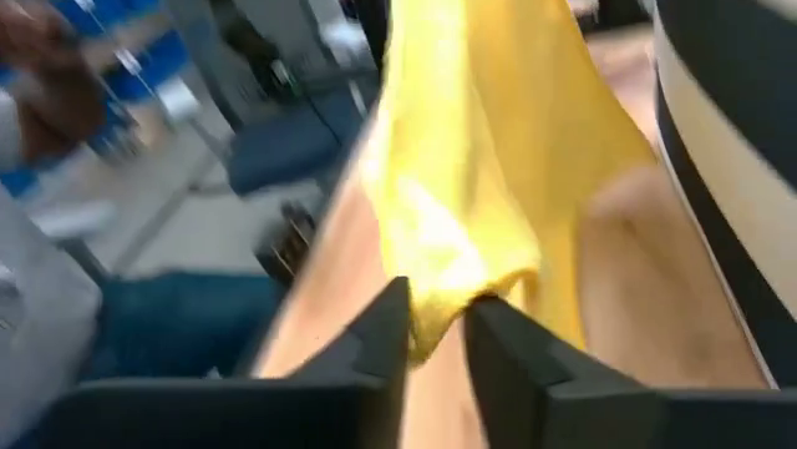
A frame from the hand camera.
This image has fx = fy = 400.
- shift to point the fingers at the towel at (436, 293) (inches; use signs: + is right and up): -0.1, 0.3
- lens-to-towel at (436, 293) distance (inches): 3.8
